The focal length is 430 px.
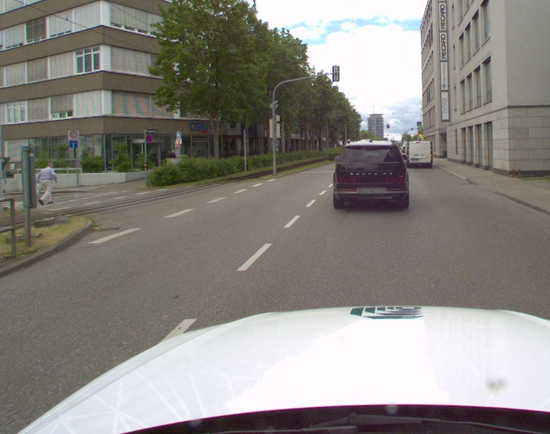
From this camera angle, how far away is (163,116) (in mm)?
38805

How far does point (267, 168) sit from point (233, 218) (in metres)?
27.4

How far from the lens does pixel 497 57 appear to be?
18990mm

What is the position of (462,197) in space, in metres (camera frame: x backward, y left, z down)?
(-12.30, -5.62, -0.48)

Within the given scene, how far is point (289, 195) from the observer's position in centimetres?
1510

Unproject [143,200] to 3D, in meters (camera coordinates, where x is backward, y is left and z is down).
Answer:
(-17.23, 4.49, -0.70)

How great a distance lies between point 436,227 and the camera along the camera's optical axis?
7870 millimetres

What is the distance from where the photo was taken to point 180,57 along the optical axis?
84.1 ft

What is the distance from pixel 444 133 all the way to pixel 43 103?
37571 millimetres

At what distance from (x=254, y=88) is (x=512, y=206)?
27.2 meters

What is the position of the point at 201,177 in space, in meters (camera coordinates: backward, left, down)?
(-26.28, 3.95, -2.32)

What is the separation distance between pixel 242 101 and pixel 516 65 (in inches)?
863

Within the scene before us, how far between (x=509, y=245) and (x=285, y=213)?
18.6ft

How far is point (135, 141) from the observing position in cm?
3666

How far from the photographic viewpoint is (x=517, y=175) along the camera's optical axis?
58.5ft

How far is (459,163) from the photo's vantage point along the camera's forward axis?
31.9m

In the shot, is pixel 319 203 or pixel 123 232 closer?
pixel 123 232

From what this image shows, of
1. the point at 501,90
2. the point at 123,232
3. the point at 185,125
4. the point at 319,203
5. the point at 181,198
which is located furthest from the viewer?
the point at 185,125

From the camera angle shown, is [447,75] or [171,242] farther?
[447,75]

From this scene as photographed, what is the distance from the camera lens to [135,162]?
104ft

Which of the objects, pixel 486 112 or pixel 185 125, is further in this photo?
pixel 185 125

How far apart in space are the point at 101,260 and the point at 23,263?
94cm

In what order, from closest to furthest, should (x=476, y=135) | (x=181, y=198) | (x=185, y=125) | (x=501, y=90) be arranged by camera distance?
(x=181, y=198)
(x=501, y=90)
(x=476, y=135)
(x=185, y=125)
